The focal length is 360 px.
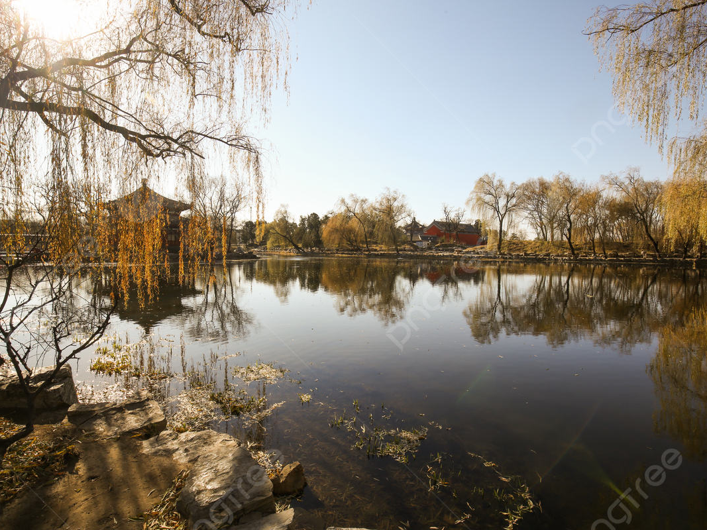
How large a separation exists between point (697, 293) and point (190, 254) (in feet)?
79.5

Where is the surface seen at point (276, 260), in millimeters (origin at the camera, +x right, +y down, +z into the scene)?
(-11149, -605, 51041)

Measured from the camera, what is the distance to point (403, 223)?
67937 mm

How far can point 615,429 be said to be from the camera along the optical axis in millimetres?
5931

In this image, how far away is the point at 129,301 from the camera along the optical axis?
16118 mm

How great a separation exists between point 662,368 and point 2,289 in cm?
3023

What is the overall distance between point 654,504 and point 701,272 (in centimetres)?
3570

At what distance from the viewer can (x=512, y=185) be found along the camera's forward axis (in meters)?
51.1

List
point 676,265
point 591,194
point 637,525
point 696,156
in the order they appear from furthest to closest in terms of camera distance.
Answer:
point 591,194 → point 676,265 → point 696,156 → point 637,525

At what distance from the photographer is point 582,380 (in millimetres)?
7976

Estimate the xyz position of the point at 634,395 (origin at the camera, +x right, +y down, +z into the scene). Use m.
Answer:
(5.41, 2.53, 7.20)

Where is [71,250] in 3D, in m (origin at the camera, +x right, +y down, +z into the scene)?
(-3.59, -0.18, 4.39)

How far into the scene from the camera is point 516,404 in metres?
6.74

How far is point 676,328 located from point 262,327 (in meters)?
13.6

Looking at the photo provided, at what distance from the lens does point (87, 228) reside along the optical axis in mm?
4680

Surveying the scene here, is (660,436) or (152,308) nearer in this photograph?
(660,436)

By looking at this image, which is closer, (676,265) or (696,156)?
(696,156)

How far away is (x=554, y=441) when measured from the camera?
552cm

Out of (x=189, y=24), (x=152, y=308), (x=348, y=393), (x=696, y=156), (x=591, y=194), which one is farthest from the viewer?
(x=591, y=194)

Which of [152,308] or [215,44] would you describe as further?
[152,308]

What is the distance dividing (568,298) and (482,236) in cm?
6351

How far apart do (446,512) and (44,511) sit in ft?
13.2

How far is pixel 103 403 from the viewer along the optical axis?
5525 millimetres
